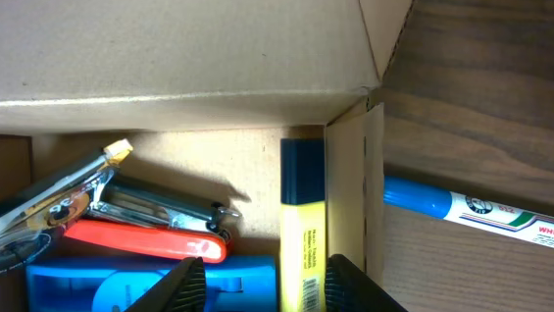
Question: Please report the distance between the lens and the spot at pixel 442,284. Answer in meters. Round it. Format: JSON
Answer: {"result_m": 0.18}

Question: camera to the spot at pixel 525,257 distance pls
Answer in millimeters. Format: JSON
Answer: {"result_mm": 176}

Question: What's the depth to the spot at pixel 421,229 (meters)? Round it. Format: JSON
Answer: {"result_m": 0.18}

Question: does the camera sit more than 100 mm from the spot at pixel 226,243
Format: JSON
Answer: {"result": true}

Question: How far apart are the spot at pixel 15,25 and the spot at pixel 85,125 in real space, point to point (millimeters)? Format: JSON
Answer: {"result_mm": 50}

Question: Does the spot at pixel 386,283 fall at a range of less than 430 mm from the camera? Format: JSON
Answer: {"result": true}

